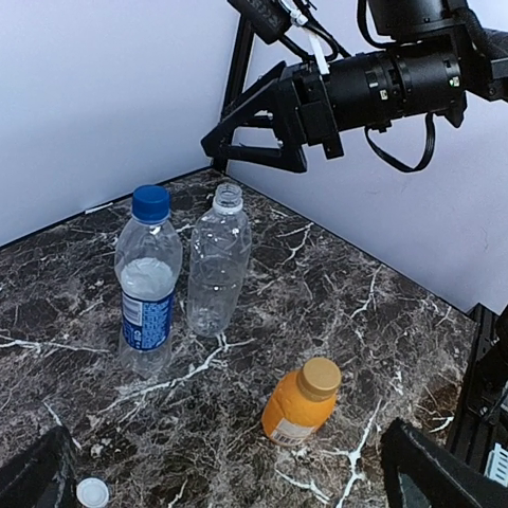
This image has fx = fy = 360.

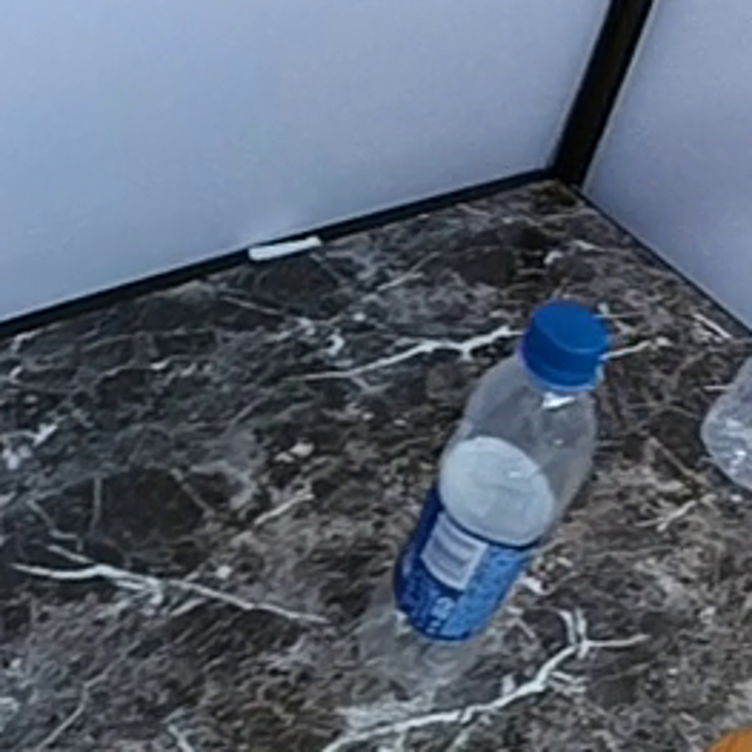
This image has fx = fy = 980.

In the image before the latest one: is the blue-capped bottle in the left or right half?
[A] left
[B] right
A

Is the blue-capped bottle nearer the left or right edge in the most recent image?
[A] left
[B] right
B

